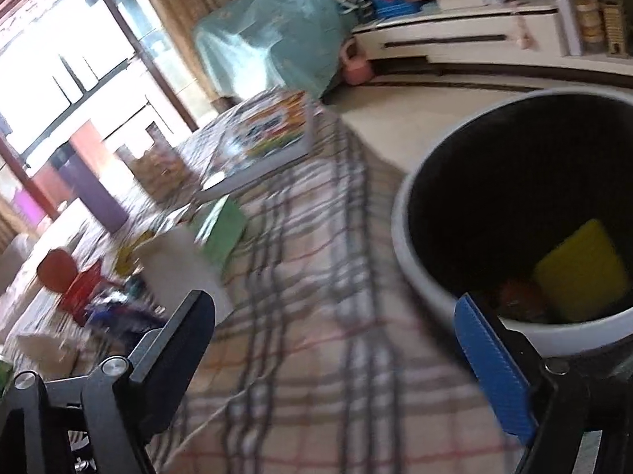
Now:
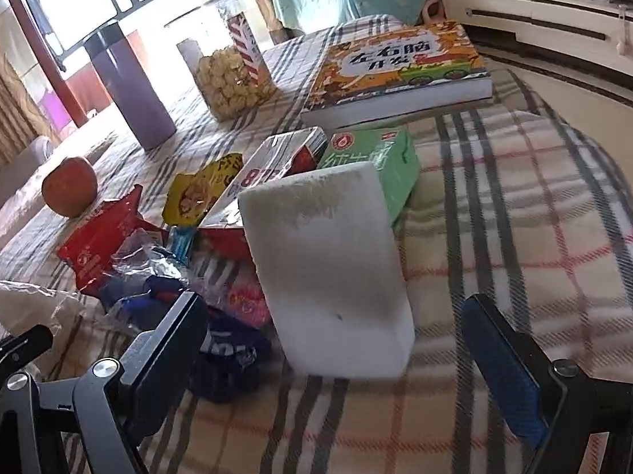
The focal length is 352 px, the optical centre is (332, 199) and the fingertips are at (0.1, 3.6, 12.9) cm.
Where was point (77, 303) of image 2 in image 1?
[75, 339]
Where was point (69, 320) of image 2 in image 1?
[71, 351]
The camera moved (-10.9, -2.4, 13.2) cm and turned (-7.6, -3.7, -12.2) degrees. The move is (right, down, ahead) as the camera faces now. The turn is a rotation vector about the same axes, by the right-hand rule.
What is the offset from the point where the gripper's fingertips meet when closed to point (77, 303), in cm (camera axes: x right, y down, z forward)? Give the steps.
In image 1: (75, 339)
Lens distortion: too large to triangulate
Depth: about 22.9 cm
Right of the camera: about -21.5 cm
Down from the camera: about 8.7 cm
Offset = (right, down, depth) - fingertips = (-21.5, 8.7, 22.9) - (0.1, 3.6, 12.9) = (-21.6, 5.1, 10.0) cm
Between the fingers? no
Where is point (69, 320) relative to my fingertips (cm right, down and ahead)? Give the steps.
In image 1: (71, 351)
Lens distortion: too large to triangulate
Depth: about 21.0 cm
Right of the camera: about -20.9 cm
Down from the camera: about 9.6 cm
Offset = (right, down, depth) - fingertips = (-20.9, 9.6, 21.0) - (0.1, 3.6, 12.9) = (-21.0, 6.0, 8.1) cm
Between the fingers? no
